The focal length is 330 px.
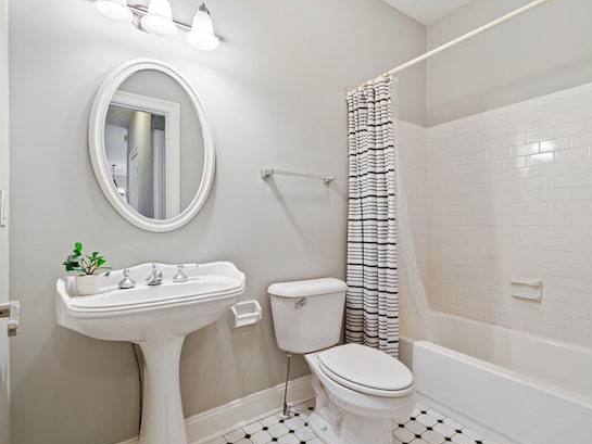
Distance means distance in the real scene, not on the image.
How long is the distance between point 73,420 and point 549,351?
2.47m

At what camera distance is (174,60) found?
162 cm

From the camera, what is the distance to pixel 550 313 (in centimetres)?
198

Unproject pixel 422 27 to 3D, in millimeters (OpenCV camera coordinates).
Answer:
(1043, -1608, 2729)

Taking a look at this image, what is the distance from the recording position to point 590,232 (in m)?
1.83

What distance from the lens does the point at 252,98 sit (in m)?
1.84

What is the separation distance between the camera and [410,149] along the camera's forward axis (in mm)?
2608

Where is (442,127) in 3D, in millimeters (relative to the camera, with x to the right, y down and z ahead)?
(1156, -744, 2595)

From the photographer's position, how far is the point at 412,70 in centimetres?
264

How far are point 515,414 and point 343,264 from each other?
3.81ft

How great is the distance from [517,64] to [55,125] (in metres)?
2.66

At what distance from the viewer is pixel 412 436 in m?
1.69

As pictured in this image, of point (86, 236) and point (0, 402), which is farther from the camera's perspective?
point (86, 236)

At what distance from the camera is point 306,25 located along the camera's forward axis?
2054 mm

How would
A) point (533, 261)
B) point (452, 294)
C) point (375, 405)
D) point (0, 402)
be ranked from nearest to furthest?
point (0, 402)
point (375, 405)
point (533, 261)
point (452, 294)

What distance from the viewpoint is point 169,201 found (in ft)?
5.23

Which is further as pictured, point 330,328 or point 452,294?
point 452,294

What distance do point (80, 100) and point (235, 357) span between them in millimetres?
1412

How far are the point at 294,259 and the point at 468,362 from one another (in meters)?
1.09

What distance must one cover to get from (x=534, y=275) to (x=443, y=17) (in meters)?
2.07

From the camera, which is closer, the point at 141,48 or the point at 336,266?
the point at 141,48

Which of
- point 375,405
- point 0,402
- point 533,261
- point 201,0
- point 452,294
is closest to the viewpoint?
point 0,402

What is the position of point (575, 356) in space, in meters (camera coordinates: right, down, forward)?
(1.57, 0.76, 1.84)
